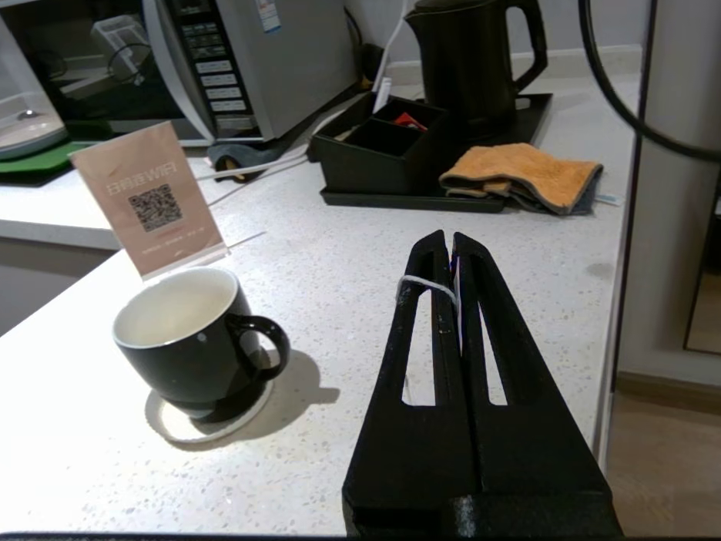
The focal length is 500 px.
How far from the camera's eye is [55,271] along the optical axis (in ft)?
3.19

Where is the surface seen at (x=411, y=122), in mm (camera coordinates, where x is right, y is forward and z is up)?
(72, 694, 204)

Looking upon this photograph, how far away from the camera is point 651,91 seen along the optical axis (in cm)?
84.0

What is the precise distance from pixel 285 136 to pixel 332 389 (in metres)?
0.57

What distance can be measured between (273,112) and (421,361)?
56.0cm

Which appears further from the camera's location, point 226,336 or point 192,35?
point 192,35

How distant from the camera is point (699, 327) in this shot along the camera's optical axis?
138.8 cm

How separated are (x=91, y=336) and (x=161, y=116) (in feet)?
1.59

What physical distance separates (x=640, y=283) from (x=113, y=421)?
105.0cm

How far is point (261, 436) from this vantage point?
1.247 ft

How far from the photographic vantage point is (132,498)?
362 millimetres

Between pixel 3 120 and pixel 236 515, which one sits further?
pixel 3 120

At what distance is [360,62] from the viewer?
40.56 inches

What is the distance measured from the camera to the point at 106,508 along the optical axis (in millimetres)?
361

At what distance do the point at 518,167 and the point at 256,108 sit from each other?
427 mm

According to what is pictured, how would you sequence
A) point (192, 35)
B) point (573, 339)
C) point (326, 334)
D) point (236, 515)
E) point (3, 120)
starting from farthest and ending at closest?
point (3, 120) → point (192, 35) → point (326, 334) → point (573, 339) → point (236, 515)

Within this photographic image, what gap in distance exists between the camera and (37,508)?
14.73 inches

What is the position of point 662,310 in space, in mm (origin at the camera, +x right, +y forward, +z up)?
(686, 1079, -90)

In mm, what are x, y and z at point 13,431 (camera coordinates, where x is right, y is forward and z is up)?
(-289, 445, -135)

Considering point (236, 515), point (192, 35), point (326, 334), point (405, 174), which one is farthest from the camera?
point (192, 35)

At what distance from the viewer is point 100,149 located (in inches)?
20.60

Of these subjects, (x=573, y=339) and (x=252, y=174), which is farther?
(x=252, y=174)

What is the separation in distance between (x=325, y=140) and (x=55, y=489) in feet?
1.38
